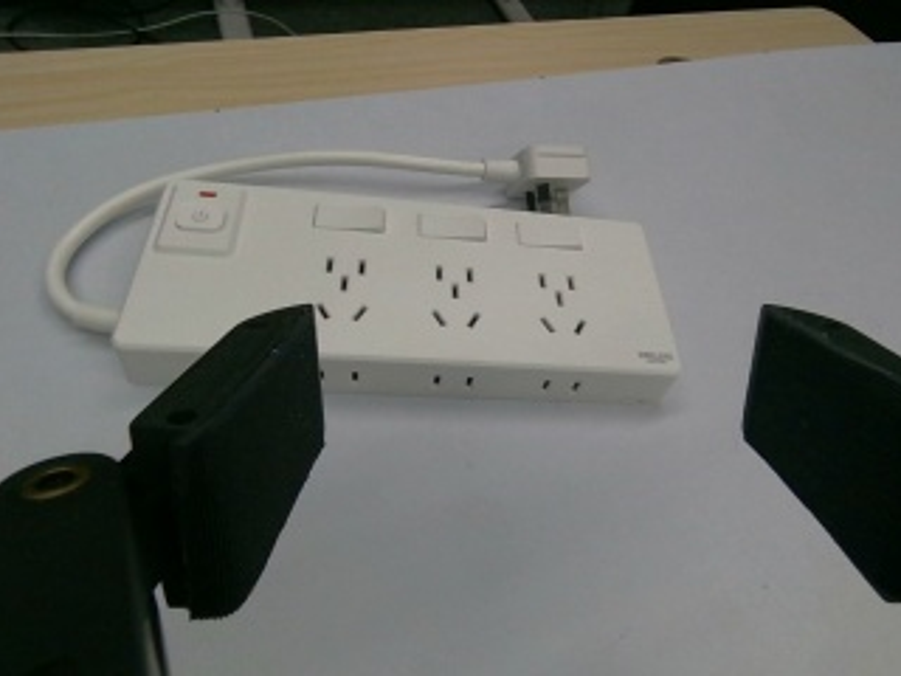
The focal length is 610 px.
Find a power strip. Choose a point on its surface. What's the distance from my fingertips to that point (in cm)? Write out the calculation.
Where the fingertips would meet: at (547, 378), depth ≈ 11.4 cm
Power strip: at (480, 302), depth ≈ 24.6 cm
Ahead = object depth - fingertip depth = 24.6 - 11.4 = 13.2 cm
Right of the fingertips ≈ -1.6 cm
Down from the fingertips ≈ -2.2 cm
Straight-line distance = √(ahead² + right² + down²) = √(13.2² + (-1.6)² + (-2.2)²) = 13.5 cm
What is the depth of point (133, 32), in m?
1.361
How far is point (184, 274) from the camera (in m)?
0.228
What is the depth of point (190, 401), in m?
0.074
